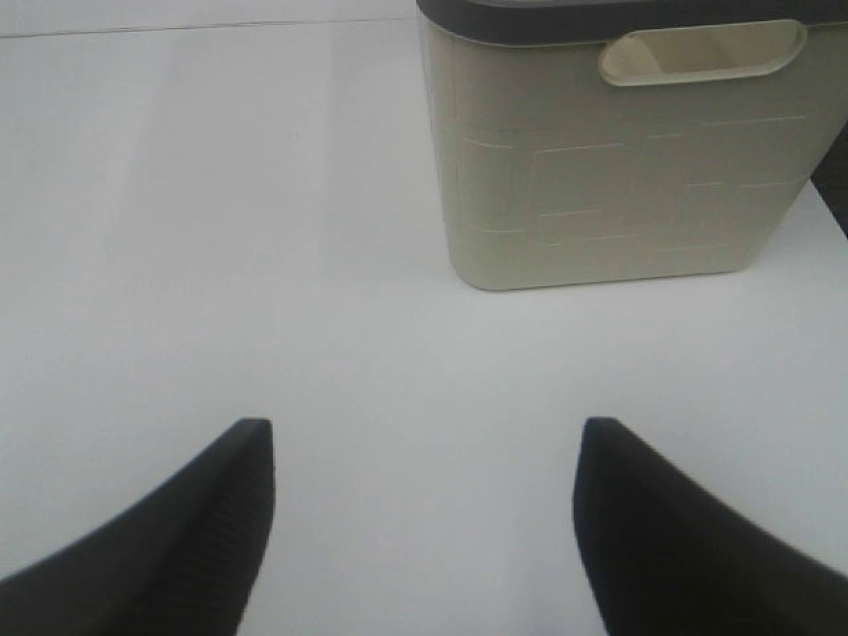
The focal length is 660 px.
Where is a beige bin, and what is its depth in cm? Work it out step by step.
Pixel: (623, 174)
Endpoints: (435, 145), (830, 145)
Apparent span = 830 - 435 = 395 px
Actual span ≈ 20.4 cm
Depth = focal length * actual span / apparent span = 660 * 20.4 / 395 = 34.1 cm
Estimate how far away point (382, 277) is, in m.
0.46
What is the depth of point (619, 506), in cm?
9.9
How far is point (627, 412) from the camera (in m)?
0.39
